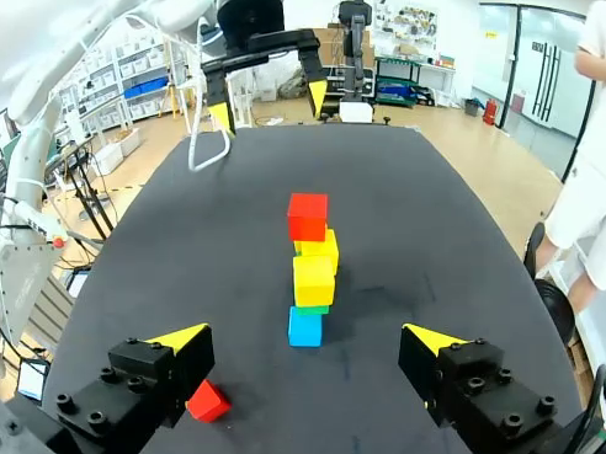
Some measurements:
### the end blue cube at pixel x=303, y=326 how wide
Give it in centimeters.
2.9 cm

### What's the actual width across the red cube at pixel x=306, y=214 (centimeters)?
2.9 cm

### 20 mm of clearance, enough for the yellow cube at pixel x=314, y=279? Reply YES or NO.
NO

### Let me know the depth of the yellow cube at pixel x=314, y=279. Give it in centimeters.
19.4 cm

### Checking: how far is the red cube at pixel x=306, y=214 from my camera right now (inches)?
8.1 in

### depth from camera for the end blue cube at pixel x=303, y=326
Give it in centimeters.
22.9 cm

